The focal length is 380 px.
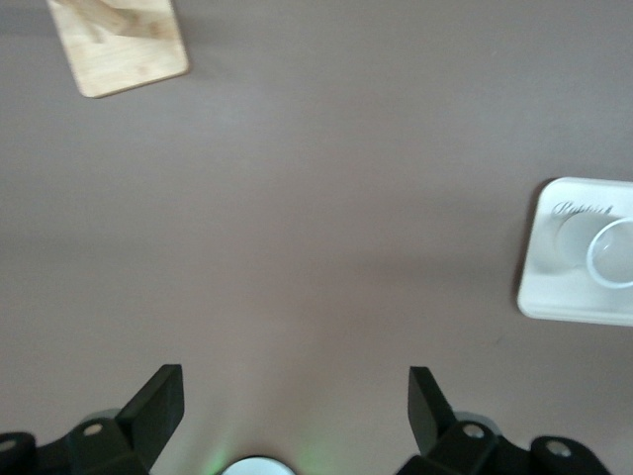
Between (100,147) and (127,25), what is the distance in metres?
0.176

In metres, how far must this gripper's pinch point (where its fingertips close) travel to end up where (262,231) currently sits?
0.445

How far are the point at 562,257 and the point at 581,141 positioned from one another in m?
0.172

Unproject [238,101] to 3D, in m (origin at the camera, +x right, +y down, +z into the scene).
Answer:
(-0.116, -0.202, 0.550)

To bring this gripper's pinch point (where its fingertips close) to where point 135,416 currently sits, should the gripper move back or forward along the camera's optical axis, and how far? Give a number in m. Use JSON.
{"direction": "back", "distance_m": 0.049}

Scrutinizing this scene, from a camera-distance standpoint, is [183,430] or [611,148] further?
[183,430]

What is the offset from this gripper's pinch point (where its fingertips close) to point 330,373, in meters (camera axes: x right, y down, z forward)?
(0.029, 0.162, 0.486)

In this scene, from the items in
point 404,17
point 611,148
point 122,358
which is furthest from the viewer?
point 122,358

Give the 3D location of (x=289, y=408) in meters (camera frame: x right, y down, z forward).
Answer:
(-0.053, 0.291, 0.669)

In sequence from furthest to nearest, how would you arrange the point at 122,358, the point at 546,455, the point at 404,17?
the point at 122,358 → the point at 404,17 → the point at 546,455

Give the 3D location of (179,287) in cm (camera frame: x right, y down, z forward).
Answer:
(-22.7, 7.4, 62.0)

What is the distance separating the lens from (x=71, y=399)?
2.216ft

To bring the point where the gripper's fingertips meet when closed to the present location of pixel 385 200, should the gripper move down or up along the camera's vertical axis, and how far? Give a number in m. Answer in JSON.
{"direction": "up", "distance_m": 0.125}

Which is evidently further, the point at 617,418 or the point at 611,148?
the point at 617,418

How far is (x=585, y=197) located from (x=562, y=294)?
6.06 inches

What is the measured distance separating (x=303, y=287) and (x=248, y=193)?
170 mm

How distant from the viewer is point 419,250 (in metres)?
0.595

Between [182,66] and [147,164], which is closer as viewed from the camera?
[182,66]

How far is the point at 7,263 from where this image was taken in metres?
0.618

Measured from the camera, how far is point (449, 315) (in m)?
0.620

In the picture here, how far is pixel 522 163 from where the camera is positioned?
560mm

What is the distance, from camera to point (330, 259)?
0.603m

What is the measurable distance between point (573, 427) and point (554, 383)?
0.098 m

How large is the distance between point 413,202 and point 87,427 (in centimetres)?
52.8

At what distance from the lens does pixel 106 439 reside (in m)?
0.100

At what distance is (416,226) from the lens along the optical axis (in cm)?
58.7

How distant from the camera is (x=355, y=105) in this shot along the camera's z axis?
1.797ft
